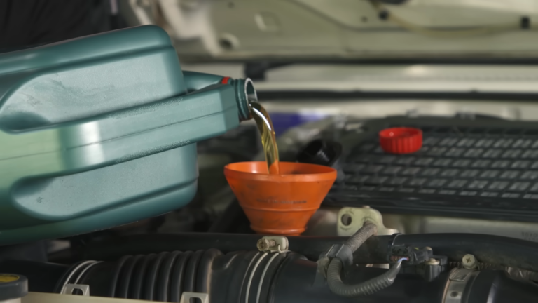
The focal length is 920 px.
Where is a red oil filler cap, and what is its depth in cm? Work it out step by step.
Pixel: (401, 139)
Opposite edges: (379, 140), (422, 139)
Size in the image = sqrt((422 - 379)**2 + (140 - 139)**2) = 43 px
Real size ~ 5.5 cm
Distance from the camera = focal length * real size / size in the image = 920 * 5.5 / 43 = 117.7 cm
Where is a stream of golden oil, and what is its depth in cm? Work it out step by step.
Pixel: (266, 136)
Opposite edges: (256, 102), (277, 173)
Size in the image = sqrt((277 - 256)**2 + (173 - 102)**2) = 74 px
Real size ~ 8.0 cm
Distance from the camera = focal length * real size / size in the image = 920 * 8.0 / 74 = 99.5 cm
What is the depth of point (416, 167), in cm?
114.5
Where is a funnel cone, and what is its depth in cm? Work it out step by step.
Pixel: (279, 194)
Opposite edges: (234, 193), (325, 194)
Size in the image = sqrt((325 - 234)**2 + (194 - 193)**2) = 91 px
Real size ~ 9.8 cm
Distance from the camera = focal length * real size / size in the image = 920 * 9.8 / 91 = 99.1 cm
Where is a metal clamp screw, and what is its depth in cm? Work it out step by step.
Pixel: (272, 243)
Opposite edges: (256, 245), (288, 243)
Size in the image = sqrt((288 - 256)**2 + (245 - 243)**2) = 32 px
Real size ~ 3.3 cm
Distance from the camera = focal length * real size / size in the image = 920 * 3.3 / 32 = 94.9 cm
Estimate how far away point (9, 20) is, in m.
1.183
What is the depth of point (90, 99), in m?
0.832
